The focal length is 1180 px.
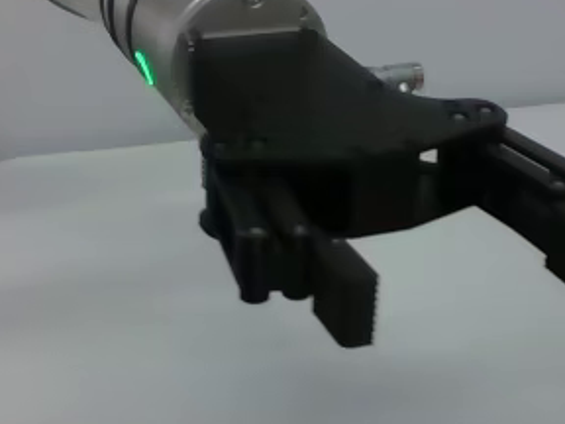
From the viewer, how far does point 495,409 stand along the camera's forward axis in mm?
510

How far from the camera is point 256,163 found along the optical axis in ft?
1.06

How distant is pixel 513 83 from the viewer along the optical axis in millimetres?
892

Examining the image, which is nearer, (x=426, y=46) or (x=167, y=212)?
(x=167, y=212)

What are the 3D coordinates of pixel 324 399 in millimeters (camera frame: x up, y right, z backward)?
(-83, 19, -525)

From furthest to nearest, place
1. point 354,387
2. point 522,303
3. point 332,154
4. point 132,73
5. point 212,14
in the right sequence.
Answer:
point 132,73, point 522,303, point 354,387, point 212,14, point 332,154

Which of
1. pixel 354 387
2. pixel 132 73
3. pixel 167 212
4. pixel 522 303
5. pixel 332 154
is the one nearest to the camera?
pixel 332 154

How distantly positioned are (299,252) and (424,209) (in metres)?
0.06

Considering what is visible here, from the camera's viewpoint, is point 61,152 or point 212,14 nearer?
point 212,14

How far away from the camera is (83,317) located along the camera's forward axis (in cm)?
61.4

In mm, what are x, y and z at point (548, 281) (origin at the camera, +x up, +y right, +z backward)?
(-37, 140, -618)

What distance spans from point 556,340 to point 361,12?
36.8 centimetres

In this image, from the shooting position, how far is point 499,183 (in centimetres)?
34.8

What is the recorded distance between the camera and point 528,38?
87.9 cm

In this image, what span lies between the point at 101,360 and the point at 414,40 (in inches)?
15.82

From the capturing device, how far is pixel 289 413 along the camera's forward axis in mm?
517

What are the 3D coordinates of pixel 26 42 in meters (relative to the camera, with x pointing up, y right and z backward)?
(0.114, -0.173, -0.822)

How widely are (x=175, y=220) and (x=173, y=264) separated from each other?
6.1cm

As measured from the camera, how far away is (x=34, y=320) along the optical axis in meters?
0.61

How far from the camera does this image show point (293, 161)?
325 mm

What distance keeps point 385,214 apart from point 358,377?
219mm

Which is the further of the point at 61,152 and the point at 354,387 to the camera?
the point at 61,152

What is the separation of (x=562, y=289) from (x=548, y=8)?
326mm
